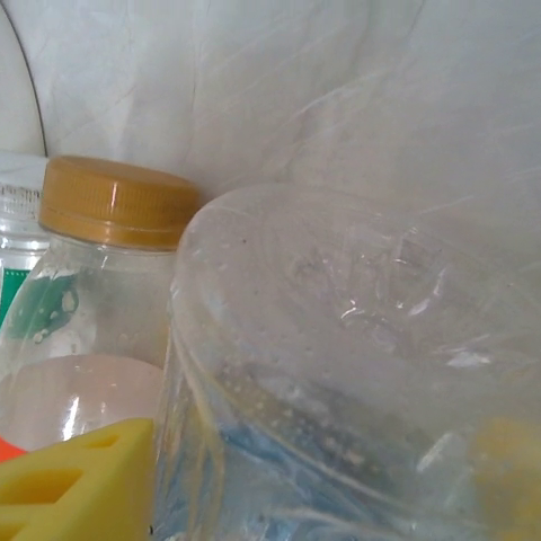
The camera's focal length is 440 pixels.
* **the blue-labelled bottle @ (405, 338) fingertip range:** 0.03 metres
